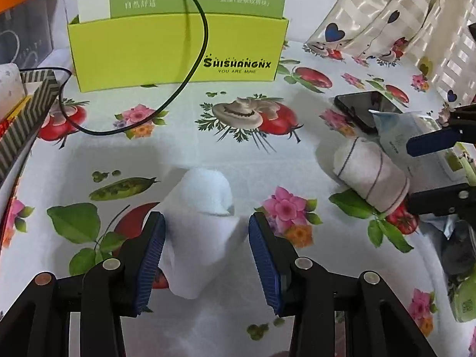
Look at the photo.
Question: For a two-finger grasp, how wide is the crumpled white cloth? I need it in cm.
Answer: 4.9 cm

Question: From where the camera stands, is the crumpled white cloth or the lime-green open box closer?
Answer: the crumpled white cloth

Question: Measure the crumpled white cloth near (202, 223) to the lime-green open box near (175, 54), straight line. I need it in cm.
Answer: 21.6 cm

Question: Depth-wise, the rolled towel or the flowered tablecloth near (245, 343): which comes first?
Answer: the flowered tablecloth

